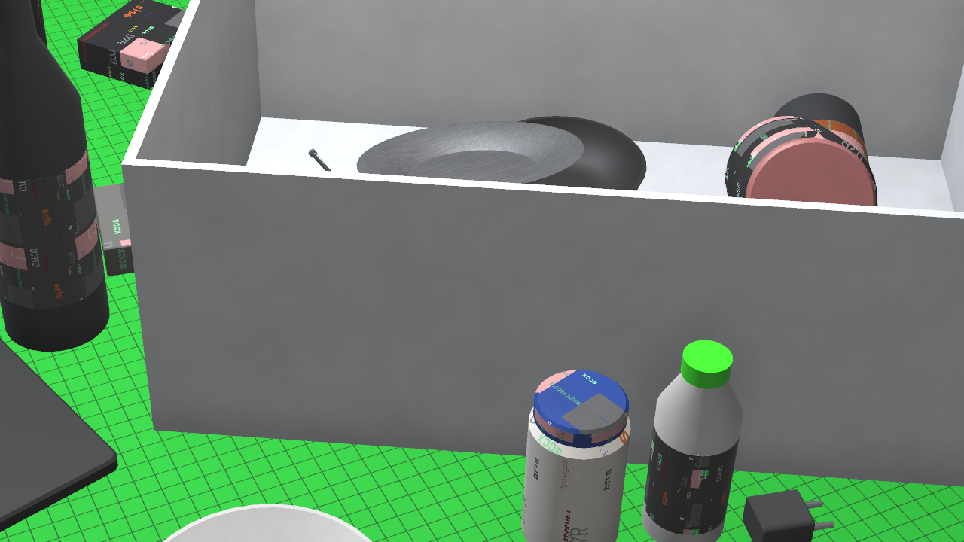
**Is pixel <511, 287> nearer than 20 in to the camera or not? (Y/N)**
N

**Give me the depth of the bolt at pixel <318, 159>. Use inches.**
54.8 in

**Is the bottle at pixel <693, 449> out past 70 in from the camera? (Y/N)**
N

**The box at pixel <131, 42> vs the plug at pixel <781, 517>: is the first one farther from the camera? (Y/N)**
Y

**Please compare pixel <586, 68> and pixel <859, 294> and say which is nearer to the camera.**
pixel <859, 294>

